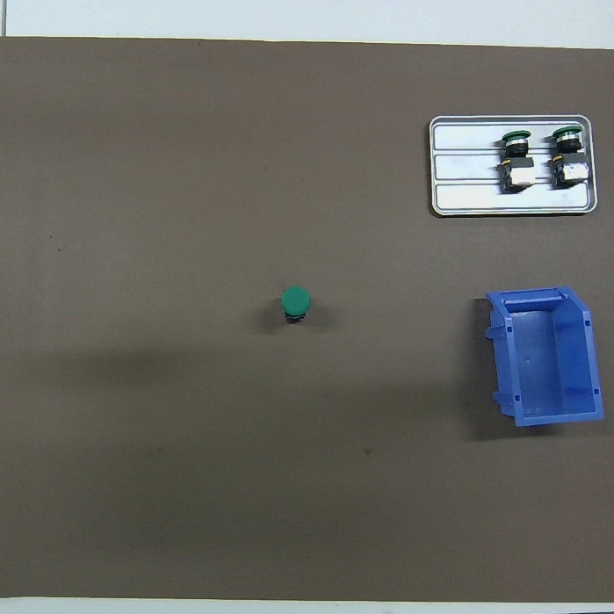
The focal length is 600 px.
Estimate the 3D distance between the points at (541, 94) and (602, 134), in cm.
10.6
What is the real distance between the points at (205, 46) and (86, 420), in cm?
56.5
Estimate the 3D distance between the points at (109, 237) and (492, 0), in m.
0.67
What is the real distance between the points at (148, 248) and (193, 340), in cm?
14.8
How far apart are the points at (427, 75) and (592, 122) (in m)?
0.25
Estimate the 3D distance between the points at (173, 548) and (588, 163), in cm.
80.3
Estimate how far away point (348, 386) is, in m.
0.85
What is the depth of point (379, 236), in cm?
87.0
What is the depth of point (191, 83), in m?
0.88
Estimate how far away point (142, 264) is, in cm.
86.0
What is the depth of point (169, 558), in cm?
81.9
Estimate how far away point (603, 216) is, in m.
0.87
